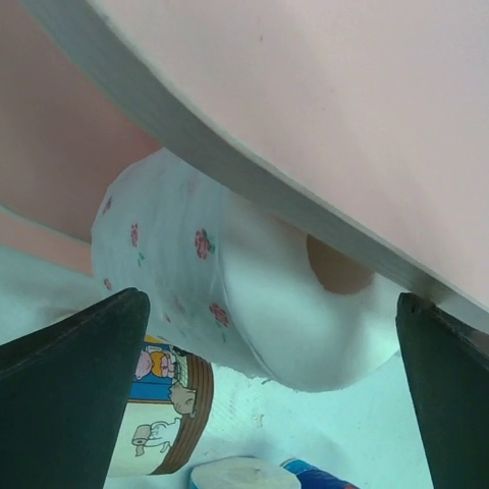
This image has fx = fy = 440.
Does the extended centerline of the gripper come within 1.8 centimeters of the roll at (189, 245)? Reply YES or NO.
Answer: NO
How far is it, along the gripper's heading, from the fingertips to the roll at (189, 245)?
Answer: 7 millimeters
